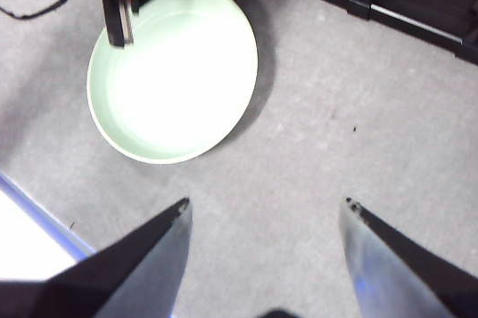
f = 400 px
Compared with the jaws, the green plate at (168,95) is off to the left.
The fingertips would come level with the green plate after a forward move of 32.0 cm.
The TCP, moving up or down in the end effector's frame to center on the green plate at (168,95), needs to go 5.4 cm down.
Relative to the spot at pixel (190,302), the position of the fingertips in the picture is higher.
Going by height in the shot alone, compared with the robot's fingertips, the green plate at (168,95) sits higher.
